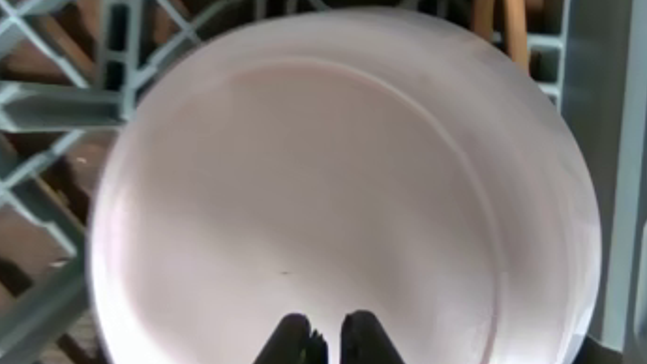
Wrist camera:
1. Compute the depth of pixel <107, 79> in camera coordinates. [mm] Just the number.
194
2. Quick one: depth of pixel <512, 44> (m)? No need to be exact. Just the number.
0.19
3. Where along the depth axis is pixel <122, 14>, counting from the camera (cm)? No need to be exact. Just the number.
19
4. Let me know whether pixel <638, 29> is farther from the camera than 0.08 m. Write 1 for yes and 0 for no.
1
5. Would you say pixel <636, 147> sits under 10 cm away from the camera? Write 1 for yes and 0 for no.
0
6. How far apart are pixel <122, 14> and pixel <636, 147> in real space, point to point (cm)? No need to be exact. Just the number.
16
